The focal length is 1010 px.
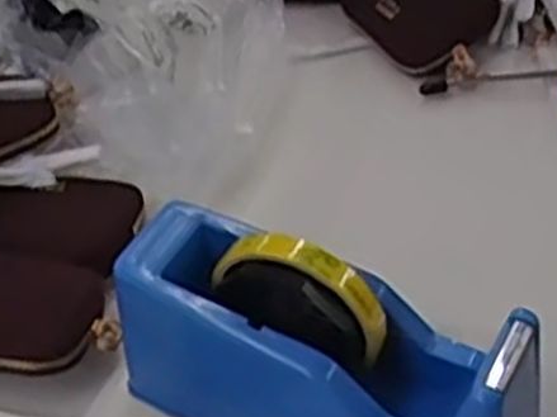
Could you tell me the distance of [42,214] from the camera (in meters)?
0.608

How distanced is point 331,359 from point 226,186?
0.203 metres

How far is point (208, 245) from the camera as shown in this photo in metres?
0.501

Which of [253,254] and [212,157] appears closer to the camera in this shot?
[253,254]

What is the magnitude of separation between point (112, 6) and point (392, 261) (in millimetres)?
284

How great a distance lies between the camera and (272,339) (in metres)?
0.449

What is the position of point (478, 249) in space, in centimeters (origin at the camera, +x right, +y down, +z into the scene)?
(13.2, 2.7, 66.5)

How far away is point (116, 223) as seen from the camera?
0.610 metres

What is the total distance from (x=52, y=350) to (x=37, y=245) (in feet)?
0.280

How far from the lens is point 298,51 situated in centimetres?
74.9

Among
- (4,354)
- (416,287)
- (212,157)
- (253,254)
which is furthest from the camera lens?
(416,287)

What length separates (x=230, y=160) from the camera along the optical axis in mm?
627

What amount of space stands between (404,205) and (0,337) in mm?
276

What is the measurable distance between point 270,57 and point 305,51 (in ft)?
0.124

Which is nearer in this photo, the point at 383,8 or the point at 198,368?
the point at 198,368

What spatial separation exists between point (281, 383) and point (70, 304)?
0.149 metres

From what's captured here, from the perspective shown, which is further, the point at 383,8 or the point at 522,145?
the point at 383,8

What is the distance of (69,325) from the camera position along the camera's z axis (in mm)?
535

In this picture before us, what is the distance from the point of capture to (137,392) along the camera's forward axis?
529 mm

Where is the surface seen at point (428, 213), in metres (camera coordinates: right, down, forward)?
(0.098, 0.004, 0.660)

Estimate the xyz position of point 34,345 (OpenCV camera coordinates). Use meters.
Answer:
(-0.126, 0.071, 0.517)

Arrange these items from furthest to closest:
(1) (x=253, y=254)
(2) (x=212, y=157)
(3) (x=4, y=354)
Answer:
(2) (x=212, y=157), (3) (x=4, y=354), (1) (x=253, y=254)

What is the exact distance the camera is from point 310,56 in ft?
2.442
